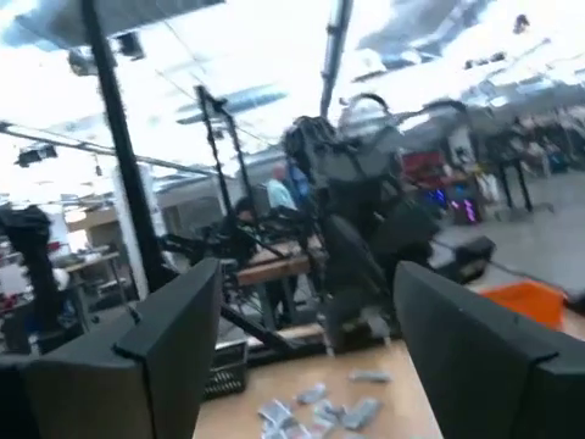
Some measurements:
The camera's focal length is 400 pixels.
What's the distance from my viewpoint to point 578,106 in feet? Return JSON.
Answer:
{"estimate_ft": 14}
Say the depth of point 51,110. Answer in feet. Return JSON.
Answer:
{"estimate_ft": 13}
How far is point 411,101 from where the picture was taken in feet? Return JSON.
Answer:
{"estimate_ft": 16}
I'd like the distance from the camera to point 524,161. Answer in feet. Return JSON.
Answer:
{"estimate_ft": 15}
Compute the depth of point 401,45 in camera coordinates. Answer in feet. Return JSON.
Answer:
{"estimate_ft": 14}
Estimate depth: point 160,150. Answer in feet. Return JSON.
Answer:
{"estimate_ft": 15}
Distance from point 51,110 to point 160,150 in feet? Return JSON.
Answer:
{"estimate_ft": 4}
